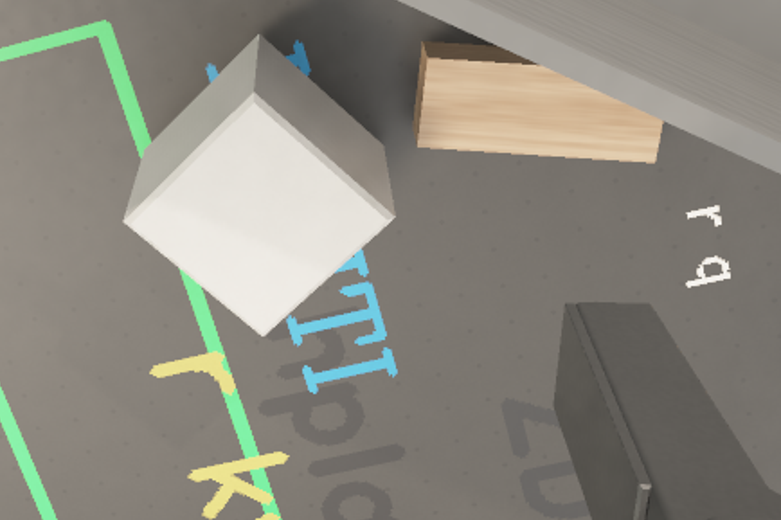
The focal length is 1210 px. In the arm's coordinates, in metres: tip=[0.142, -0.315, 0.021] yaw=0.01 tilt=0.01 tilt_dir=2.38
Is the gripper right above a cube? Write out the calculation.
Cube: at (261, 188)
Where the gripper would land: (223, 164)
Offset right in the image ≈ 0.007 m
Offset up in the image ≈ -0.004 m
Image right, in the arm's axes = (cos(yaw), sin(yaw)) = (cos(0.01), sin(0.01)) = (1.000, 0.010)
Image up, in the arm's axes = (-sin(yaw), cos(yaw)) = (-0.010, 1.000)
Move = offset right × image right + offset up × image up = 0.007 × (1.000, 0.010) + (-0.004) × (-0.010, 1.000) = (0.007, -0.004) m
Target = tip + move = (0.142, -0.315) + (0.007, -0.004) = (0.149, -0.319) m
Distance to move = √(0.007² + (-0.004)²) = 0.008 m
Lined up (within 0.02 m)? 0.008 < 0.02, so yes
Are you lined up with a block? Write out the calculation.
Block: at (522, 108)
Where the gripper would land: (223, 164)
Offset right in the image ≈ 0.055 m
Offset up in the image ≈ 0.001 m
Image right, in the arm's axes = (cos(yaw), sin(yaw)) = (cos(0.01), sin(0.01)) = (1.000, 0.010)
Image up, in the arm's axes = (-sin(yaw), cos(yaw)) = (-0.010, 1.000)
Move = offset right × image right + offset up × image up = 0.055 × (1.000, 0.010) + 0.001 × (-0.010, 1.000) = (0.055, 0.002) m
Target = tip + move = (0.142, -0.315) + (0.055, 0.002) = (0.197, -0.313) m
Distance to move = √(0.055² + 0.002²) = 0.055 m
Lined up (within 0.02 m)? 0.055 ≥ 0.02, so no
